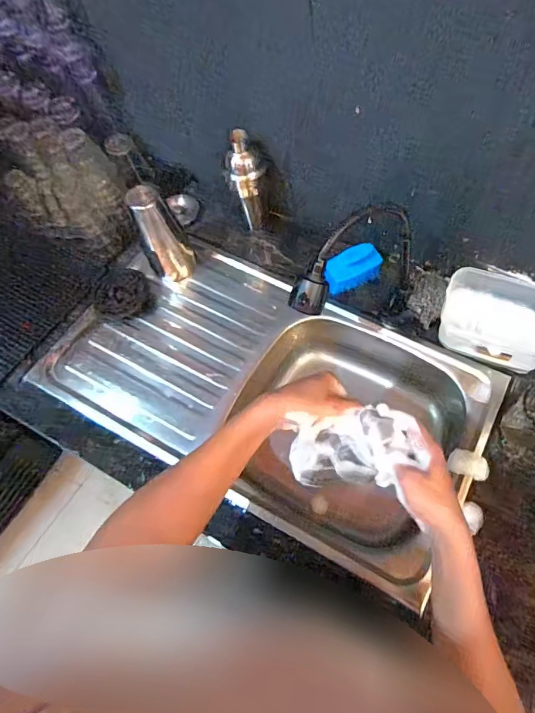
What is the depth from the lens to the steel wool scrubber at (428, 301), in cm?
76.7
